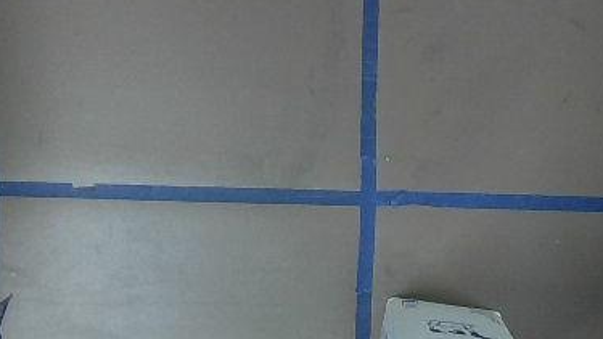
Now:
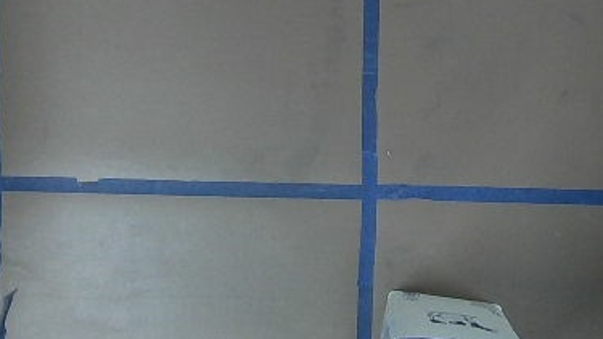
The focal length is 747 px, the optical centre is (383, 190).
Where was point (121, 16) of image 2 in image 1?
[118, 20]
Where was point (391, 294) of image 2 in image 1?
[390, 301]
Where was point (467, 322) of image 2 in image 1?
[466, 331]
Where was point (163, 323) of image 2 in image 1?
[160, 330]
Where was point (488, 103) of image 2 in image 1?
[488, 109]
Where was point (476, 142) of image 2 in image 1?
[476, 148]
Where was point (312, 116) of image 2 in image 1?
[311, 121]
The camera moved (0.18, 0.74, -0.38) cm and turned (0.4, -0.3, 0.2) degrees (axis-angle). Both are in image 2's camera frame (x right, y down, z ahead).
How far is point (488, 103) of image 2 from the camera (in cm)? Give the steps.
Match in image 1: (488, 109)
Lens distortion: small
Without the rotation = (488, 109) rotated by (-0.4, 0.3, -0.2) degrees = (492, 114)
Disparity in y = 114 - 103 = 11 px
Pixels from centre = 114 - 190 = -76 px
Depth = (focal length * move down - pixels from centre * move ahead) / disparity = (747 * 0.74 - (-76) * (-0.38)) / 11 = (552.78 - 28.88) / 11 = 523.9 / 11 = 47.6 cm
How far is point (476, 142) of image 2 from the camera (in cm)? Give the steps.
Match in image 1: (476, 148)
Lens distortion: small
Without the rotation = (476, 148) rotated by (-0.4, 0.3, -0.2) degrees = (480, 153)
Disparity in y = 153 - 142 = 11 px
Pixels from centre = 153 - 190 = -37 px
Depth = (focal length * move down - pixels from centre * move ahead) / disparity = (747 * 0.74 - (-37) * (-0.38)) / 11 = (552.78 - 14.06) / 11 = 538.72 / 11 = 49.0 cm
